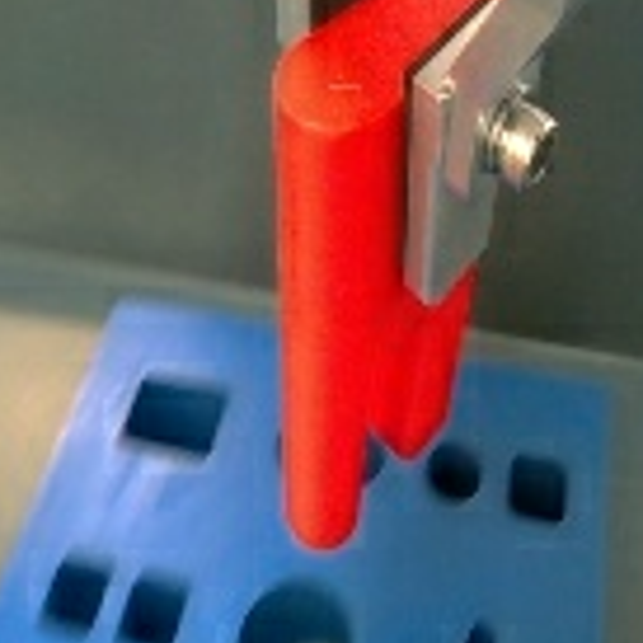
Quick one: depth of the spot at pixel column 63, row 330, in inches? 16.6
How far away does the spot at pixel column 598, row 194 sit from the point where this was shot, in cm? 33.9
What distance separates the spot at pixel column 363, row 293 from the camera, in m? 0.137
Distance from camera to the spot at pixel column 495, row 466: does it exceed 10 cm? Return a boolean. true
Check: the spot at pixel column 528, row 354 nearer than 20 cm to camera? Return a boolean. false
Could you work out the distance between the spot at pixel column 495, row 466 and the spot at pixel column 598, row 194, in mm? 117
